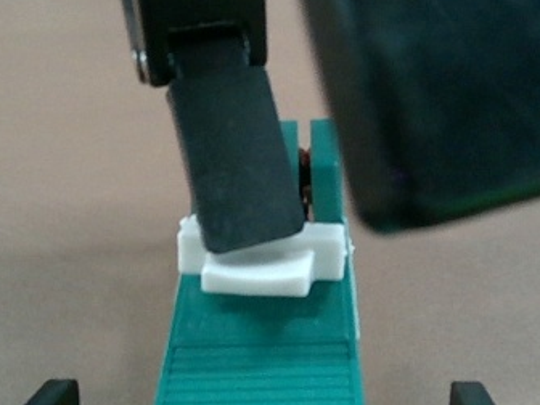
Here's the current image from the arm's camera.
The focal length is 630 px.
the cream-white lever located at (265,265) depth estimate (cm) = 14.1
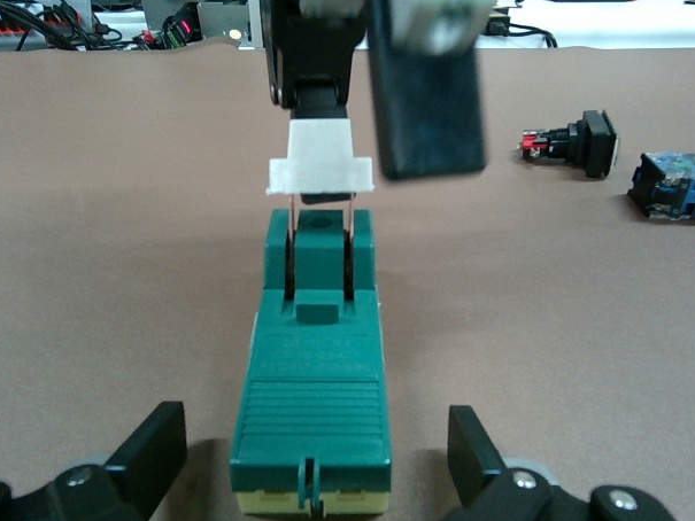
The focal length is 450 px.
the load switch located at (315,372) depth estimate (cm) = 13.9
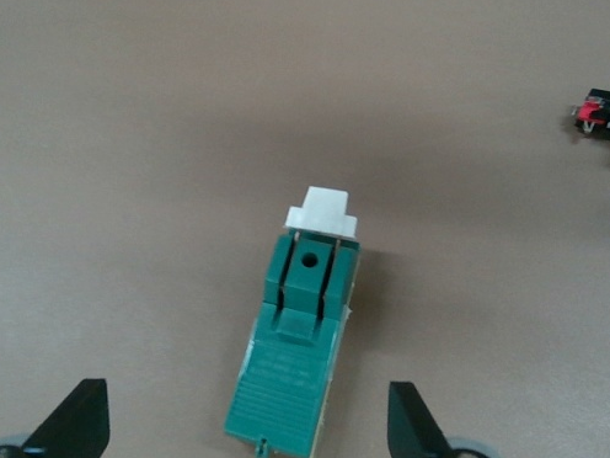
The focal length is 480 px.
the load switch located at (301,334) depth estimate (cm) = 24.3
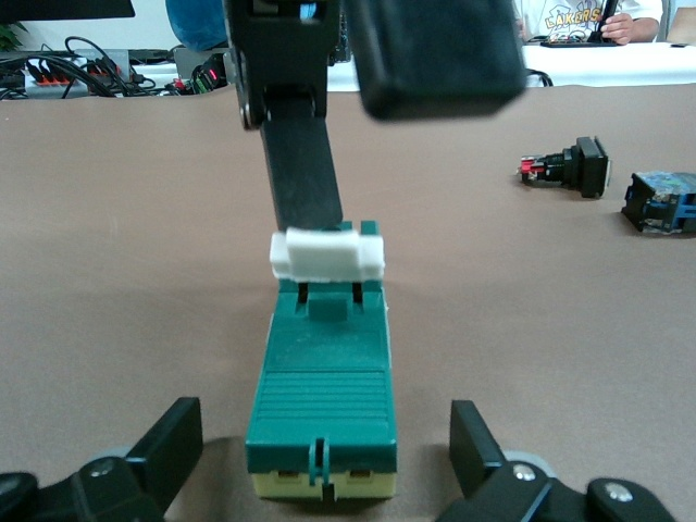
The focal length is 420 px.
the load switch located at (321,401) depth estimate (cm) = 12.9
